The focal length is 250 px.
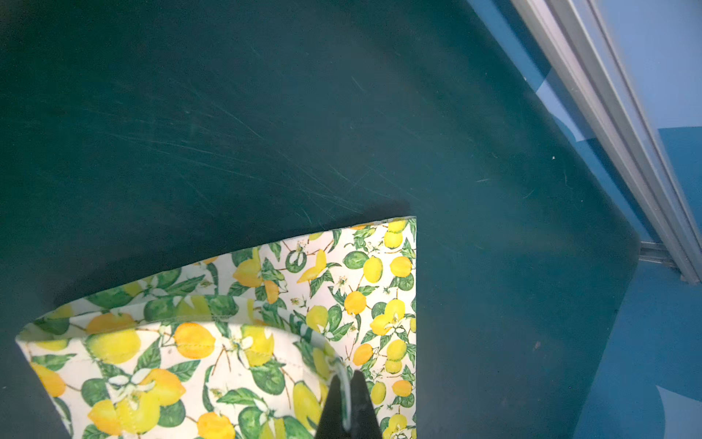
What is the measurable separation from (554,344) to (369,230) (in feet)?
1.455

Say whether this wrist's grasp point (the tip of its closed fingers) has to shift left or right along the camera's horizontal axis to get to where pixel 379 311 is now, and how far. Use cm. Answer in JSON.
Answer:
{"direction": "right", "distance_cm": 3.4}

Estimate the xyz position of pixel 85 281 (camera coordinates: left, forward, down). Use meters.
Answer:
(0.166, 0.155, 0.027)

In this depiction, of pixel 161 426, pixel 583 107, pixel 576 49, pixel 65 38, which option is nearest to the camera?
pixel 65 38

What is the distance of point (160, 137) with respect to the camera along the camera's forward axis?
0.527 ft

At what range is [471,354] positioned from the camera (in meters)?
0.335

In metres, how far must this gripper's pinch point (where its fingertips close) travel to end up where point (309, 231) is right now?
0.134

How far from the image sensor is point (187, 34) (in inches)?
6.25

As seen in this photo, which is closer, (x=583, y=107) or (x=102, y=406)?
(x=102, y=406)

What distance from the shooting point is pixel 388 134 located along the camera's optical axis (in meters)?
0.232

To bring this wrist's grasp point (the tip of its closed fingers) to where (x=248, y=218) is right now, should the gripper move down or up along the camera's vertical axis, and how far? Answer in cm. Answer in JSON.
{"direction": "up", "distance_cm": 6.3}

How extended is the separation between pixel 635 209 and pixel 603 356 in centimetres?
30.5

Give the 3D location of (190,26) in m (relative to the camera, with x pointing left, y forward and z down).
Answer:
(0.101, 0.159, -0.127)

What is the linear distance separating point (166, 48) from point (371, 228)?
0.621ft

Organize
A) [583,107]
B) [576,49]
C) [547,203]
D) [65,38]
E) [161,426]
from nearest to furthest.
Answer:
[65,38], [161,426], [576,49], [583,107], [547,203]

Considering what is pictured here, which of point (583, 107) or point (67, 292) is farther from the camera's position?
point (583, 107)

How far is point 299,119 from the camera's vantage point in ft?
0.642

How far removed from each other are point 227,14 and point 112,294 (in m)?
0.189

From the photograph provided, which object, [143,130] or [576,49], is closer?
[143,130]

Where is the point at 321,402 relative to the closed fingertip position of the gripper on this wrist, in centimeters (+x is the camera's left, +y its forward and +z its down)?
(1.6, 6.9, 5.3)

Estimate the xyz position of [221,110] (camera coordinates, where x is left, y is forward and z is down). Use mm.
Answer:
(88, 172, -82)

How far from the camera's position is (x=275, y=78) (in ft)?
0.604

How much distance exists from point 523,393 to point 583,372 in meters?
0.218

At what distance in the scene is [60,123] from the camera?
140 mm

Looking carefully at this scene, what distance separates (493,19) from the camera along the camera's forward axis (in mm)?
258

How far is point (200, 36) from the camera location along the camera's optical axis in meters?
0.162

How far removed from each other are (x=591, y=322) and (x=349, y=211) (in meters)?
0.582
